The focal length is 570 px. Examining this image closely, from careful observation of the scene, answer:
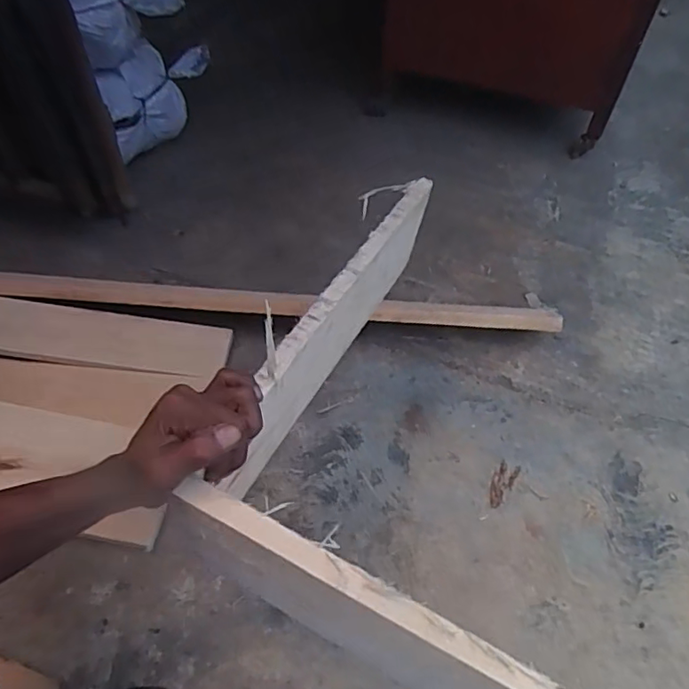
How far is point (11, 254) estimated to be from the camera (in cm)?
104.3

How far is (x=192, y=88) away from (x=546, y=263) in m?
0.807

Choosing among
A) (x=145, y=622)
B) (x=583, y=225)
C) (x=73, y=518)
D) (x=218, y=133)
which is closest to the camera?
(x=73, y=518)

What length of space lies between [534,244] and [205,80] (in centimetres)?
76.6

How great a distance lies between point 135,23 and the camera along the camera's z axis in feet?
3.335

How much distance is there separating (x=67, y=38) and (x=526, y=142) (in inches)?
34.39

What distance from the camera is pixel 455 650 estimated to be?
37.8 centimetres

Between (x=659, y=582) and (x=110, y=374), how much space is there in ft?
2.508

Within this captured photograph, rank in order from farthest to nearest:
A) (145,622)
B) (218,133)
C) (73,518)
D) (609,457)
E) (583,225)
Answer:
1. (218,133)
2. (583,225)
3. (609,457)
4. (145,622)
5. (73,518)

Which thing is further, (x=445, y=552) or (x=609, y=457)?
(x=609, y=457)

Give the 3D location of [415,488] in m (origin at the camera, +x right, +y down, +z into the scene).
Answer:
(0.093, 0.191, 0.755)

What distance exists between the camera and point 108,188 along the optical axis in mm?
1003

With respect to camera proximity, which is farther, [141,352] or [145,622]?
[141,352]

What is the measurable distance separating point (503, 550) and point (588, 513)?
0.127m

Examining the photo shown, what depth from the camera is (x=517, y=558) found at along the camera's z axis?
695 mm

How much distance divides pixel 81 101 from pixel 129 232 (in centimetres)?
24.5

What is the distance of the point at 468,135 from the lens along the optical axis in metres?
1.212

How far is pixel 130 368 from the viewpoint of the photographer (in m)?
0.822

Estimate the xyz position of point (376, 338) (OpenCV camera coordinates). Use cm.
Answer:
(5.2, -0.9, 91.1)

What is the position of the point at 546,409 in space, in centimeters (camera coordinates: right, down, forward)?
(29.7, 9.6, 83.8)

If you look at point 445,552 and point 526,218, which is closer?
point 445,552

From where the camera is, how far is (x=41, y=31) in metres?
0.774

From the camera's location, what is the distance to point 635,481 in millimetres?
766
